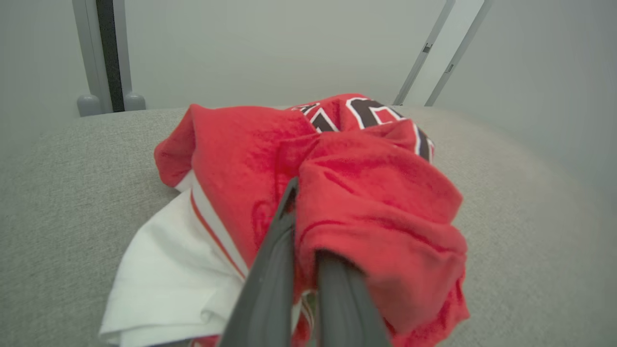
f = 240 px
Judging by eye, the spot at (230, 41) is 55 cm from the camera.
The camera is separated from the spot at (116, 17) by 41 cm.
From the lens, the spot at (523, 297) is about 19 cm away.
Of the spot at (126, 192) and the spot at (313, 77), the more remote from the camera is the spot at (313, 77).
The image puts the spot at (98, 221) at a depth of 15 cm.
